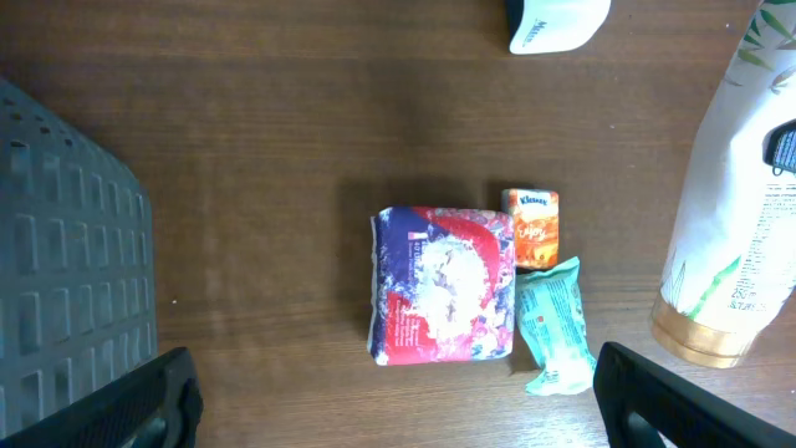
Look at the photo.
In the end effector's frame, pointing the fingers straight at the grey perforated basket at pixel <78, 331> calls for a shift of 19 centimeters to the left and 9 centimeters down.
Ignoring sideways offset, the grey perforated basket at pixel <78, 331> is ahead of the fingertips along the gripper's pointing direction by 11 centimeters.
